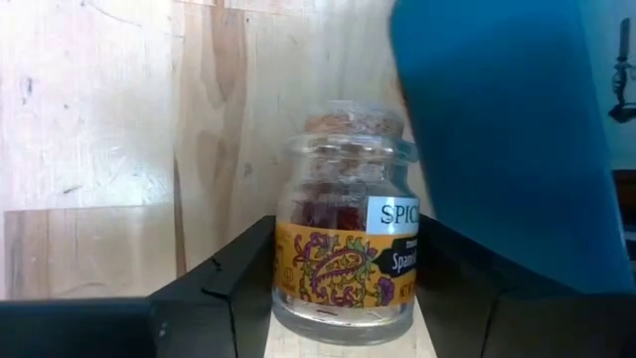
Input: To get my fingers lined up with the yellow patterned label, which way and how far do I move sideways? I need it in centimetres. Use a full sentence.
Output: The lateral shift required before the jaws line up with the yellow patterned label is 0.5 cm to the left.
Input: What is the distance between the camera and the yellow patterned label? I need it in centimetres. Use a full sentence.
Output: The camera's distance to the yellow patterned label comes out to 7.6 cm.
